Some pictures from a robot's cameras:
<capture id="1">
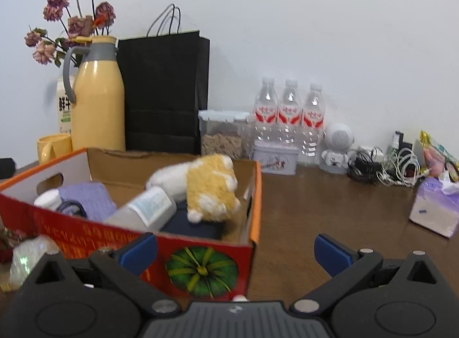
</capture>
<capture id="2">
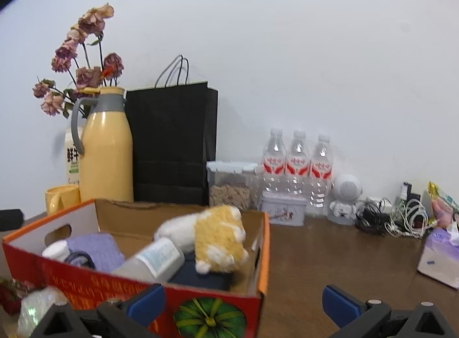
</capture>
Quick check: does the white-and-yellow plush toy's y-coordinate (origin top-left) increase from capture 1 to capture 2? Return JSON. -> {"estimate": "yes"}
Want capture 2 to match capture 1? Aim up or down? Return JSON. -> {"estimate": "down"}
